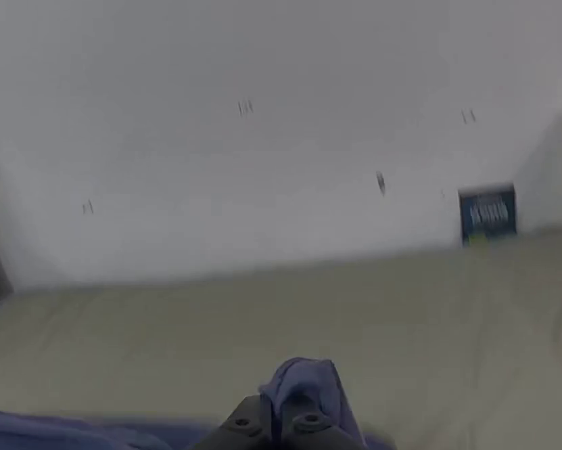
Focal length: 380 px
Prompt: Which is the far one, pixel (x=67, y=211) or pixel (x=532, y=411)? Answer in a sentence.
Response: Pixel (x=67, y=211), it's more distant.

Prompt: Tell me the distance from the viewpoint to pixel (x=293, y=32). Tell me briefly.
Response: Roughly 96 cm.

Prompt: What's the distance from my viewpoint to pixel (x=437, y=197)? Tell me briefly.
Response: About 104 cm from the camera.

